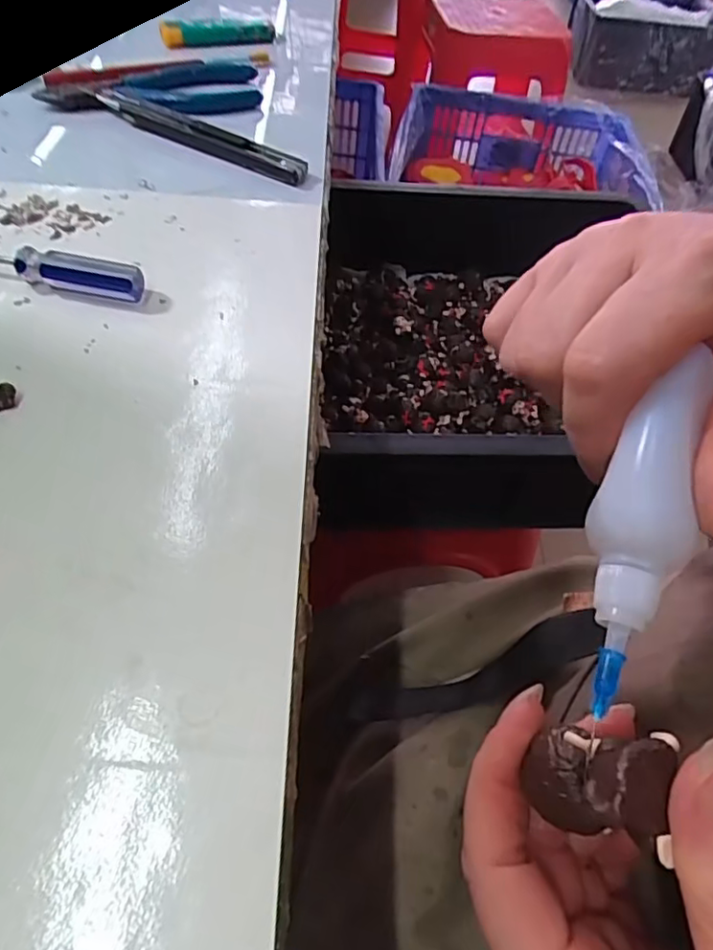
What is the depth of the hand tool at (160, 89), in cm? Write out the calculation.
Edge pixels: (33, 96), (255, 86)
Physical span across the view ≈ 13.2 cm
Apparent span = √((255 - 33)² + (96 - 86)²) = 222 px
Focal length ≈ 600 px
Depth = focal length × physical span / apparent span = 600 × 13.2 / 222 = 35.7 cm
